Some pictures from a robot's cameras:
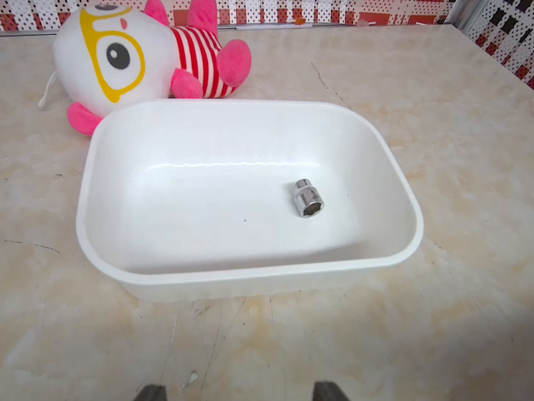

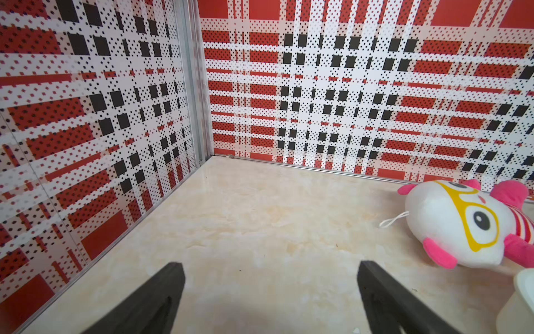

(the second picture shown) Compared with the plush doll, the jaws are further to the left in the image.
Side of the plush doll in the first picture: left.
